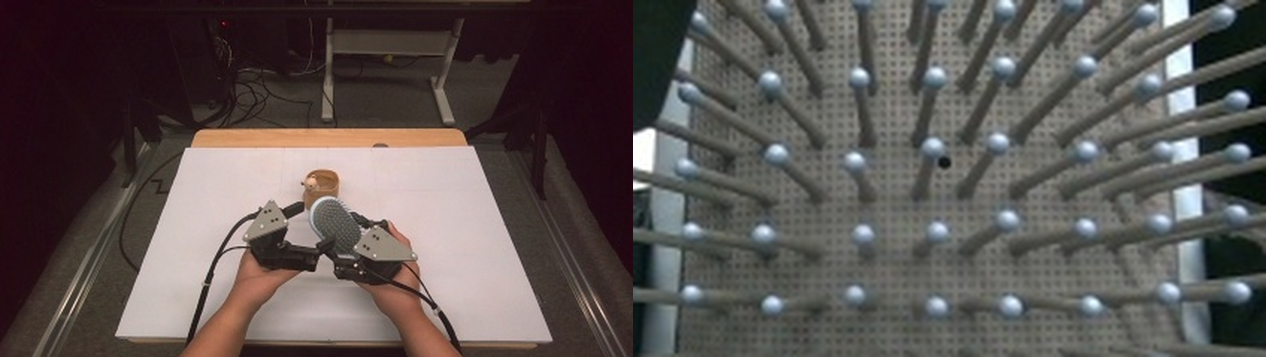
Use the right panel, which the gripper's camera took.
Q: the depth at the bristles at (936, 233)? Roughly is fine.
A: Somewhere near 8 cm.
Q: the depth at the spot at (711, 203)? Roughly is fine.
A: Somewhere near 8 cm.
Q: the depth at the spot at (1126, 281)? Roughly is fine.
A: Somewhere near 9 cm.
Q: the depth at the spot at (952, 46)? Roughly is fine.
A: Somewhere near 9 cm.
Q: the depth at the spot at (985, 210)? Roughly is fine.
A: Somewhere near 9 cm.
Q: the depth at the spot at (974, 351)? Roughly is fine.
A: Somewhere near 8 cm.
